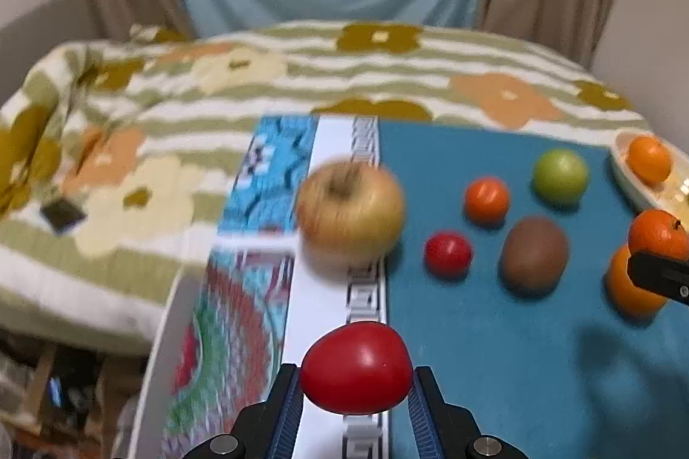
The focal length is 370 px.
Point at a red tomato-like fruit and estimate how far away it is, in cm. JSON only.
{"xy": [357, 370], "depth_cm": 10.6}
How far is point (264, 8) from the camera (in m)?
1.202
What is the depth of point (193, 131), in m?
0.713
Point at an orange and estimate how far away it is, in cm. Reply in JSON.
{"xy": [636, 302], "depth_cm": 21.4}
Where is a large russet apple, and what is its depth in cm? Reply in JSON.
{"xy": [350, 206], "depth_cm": 21.7}
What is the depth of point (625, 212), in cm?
30.4
